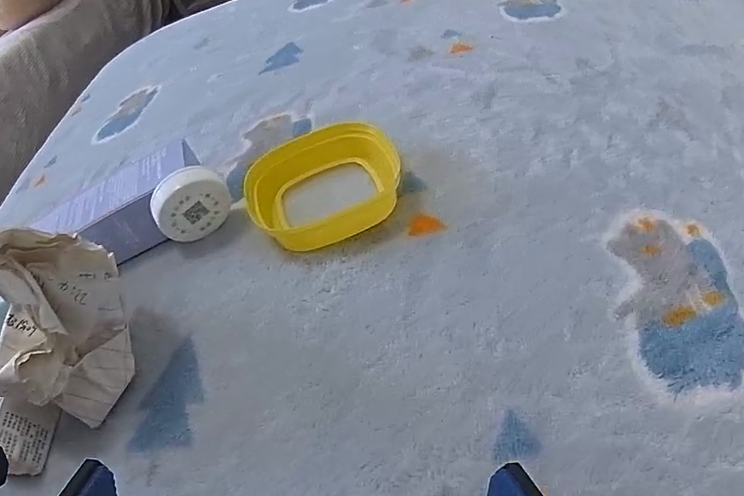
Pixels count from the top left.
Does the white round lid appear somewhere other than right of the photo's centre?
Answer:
yes
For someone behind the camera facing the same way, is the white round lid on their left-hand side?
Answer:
yes
